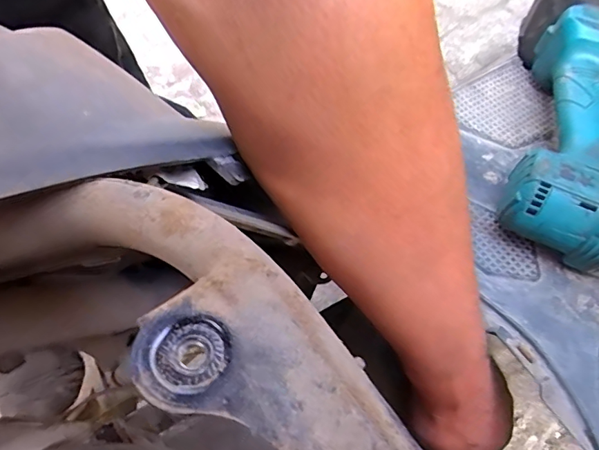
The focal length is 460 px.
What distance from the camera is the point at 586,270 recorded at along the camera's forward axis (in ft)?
0.979

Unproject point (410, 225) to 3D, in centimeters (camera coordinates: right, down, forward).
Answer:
(4.5, 0.0, 18.5)

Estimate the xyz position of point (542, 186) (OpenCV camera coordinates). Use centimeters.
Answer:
(14.8, -2.3, 27.0)

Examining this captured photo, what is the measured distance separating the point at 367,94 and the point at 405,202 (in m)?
0.048

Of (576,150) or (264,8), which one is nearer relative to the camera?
(264,8)

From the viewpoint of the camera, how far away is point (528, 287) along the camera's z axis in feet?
0.995

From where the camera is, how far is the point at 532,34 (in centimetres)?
39.8

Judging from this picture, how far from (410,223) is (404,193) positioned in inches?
0.59

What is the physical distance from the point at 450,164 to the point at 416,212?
24mm

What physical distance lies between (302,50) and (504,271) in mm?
229

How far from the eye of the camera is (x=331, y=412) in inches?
3.50

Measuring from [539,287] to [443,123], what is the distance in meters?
0.191

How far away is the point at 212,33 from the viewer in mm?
162

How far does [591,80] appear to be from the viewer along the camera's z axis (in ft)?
1.099

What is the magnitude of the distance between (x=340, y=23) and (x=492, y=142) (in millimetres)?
262

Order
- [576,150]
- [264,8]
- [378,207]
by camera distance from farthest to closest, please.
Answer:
[576,150] > [378,207] > [264,8]

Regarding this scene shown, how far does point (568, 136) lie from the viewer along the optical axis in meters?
0.320

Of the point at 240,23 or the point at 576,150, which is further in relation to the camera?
the point at 576,150

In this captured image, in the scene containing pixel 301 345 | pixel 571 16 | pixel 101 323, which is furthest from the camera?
pixel 571 16

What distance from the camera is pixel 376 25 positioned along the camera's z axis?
0.454 ft

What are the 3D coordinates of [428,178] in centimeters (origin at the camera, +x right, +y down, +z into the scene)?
(5.1, -1.8, 17.8)

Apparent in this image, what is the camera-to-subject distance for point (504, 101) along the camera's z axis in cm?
38.6

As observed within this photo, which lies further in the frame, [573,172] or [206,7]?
[573,172]
